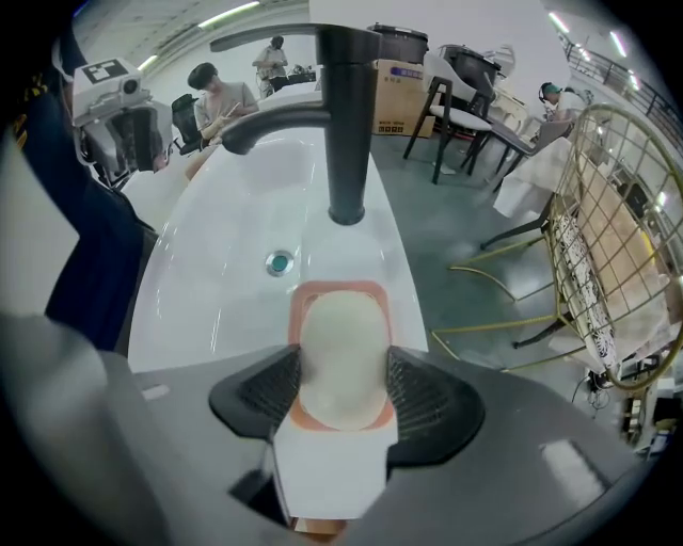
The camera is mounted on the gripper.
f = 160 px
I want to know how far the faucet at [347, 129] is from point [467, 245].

914 mm.

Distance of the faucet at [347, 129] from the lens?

99 mm.

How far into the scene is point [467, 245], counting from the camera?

736 mm.

